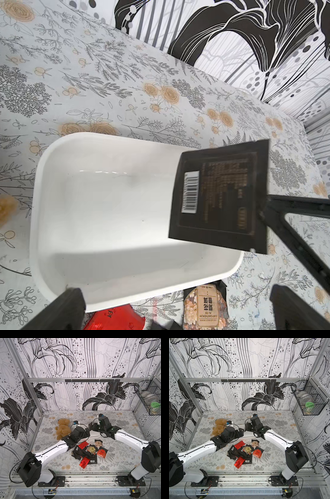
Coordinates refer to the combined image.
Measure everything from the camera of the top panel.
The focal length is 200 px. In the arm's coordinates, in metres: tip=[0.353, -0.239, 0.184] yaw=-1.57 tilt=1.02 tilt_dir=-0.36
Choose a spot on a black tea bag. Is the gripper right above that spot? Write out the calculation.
Black tea bag: pixel (220, 196)
Spot straight below the gripper: (99, 290)
Offset right in the picture ~ 0.053 m
Offset up in the picture ~ 0.064 m
Picture right, in the arm's axes = (cos(yaw), sin(yaw)) = (cos(-1.57), sin(-1.57)) = (0.001, -1.000)
Picture up, in the arm's axes = (-sin(yaw), cos(yaw)) = (1.000, 0.001)
Move = offset right * picture right + offset up * picture up = 0.053 * (0.001, -1.000) + 0.064 * (1.000, 0.001) = (0.064, -0.053) m
Target = tip + move = (0.353, -0.239) + (0.064, -0.053) = (0.417, -0.292) m
Length of the move = sqrt(0.064**2 + (-0.053)**2) = 0.083 m
Lined up (within 0.02 m)? 0.083 >= 0.02, so no
